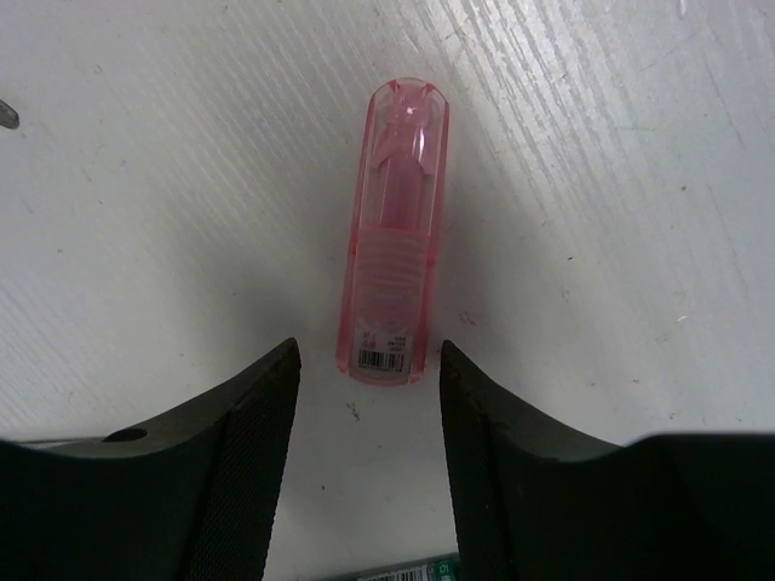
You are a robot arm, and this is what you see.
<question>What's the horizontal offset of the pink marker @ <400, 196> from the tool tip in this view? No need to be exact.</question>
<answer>Looks like 0.01 m to the right.</answer>
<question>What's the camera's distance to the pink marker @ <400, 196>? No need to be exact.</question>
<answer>Depth: 0.12 m.</answer>
